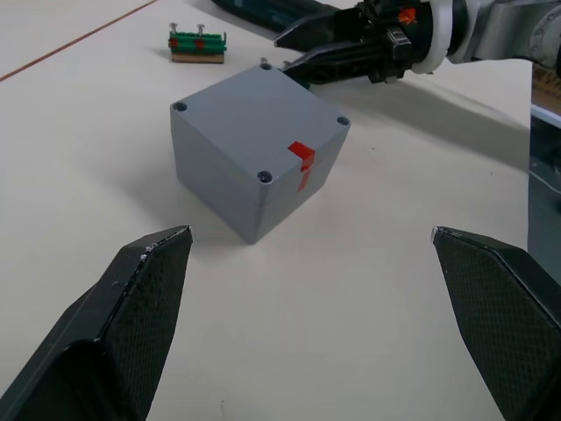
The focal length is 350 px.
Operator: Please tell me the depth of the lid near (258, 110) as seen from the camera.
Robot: 19.4cm
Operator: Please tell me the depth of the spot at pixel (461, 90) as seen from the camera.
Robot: 35.8cm
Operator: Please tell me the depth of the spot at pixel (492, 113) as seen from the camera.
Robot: 34.3cm
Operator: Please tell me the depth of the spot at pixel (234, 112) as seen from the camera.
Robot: 18.9cm
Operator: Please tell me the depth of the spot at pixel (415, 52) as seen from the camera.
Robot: 25.9cm
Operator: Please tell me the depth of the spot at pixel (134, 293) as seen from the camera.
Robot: 6.4cm
